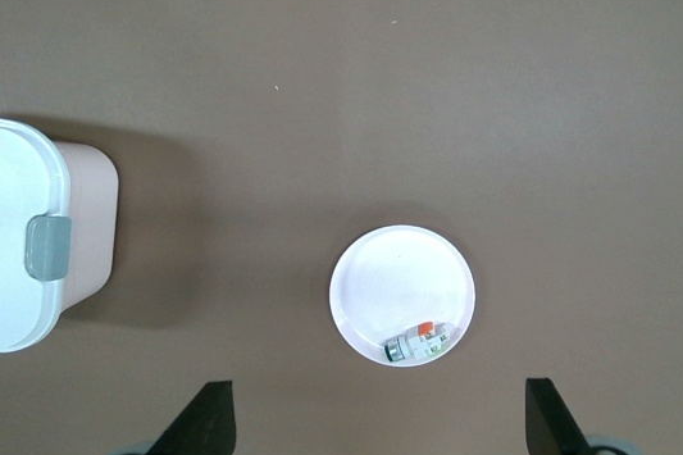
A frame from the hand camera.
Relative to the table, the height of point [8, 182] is 15.8 centimeters.
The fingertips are 47.6 centimeters off the table.
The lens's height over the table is 63.3 centimeters.
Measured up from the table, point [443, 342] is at 2.5 centimeters.
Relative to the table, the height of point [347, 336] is 1.6 centimeters.
